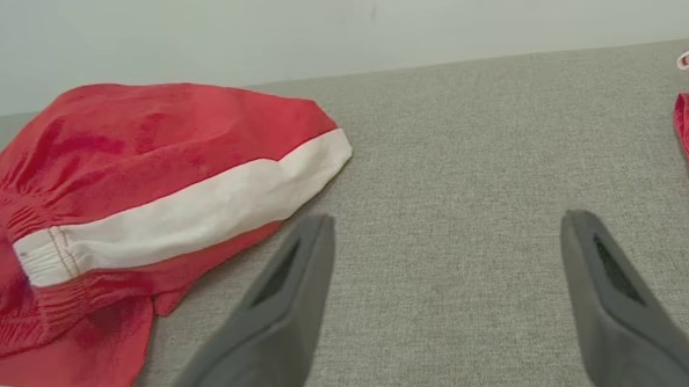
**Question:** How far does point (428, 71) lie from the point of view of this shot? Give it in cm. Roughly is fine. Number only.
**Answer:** 47

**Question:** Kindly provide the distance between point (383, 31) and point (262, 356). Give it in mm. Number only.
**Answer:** 621

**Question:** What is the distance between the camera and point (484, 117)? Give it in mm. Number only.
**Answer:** 363

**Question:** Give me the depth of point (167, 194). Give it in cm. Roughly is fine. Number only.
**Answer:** 28

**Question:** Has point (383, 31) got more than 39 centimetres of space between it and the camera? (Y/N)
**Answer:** Y

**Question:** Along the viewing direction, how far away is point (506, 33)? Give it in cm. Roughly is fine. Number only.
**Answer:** 63

